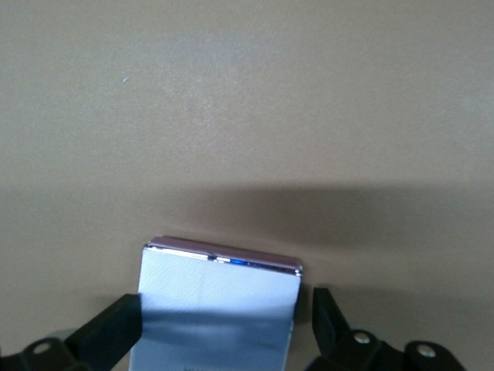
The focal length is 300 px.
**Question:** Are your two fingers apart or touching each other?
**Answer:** apart

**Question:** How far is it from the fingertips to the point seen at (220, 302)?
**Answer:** About 0.027 meters

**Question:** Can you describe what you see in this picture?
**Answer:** A flat, pale blue-white rectangular object with a shiny edge sits between two black gripper fingers, over a plain beige-grey surface with a soft shadow.

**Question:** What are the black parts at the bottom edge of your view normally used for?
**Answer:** gripping and holding objects

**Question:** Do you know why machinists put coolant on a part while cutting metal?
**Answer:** Coolant carries away heat and reduces friction, so the cutting tool lasts longer.

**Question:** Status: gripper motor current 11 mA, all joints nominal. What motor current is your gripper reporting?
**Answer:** My gripper motor current is 11 mA.

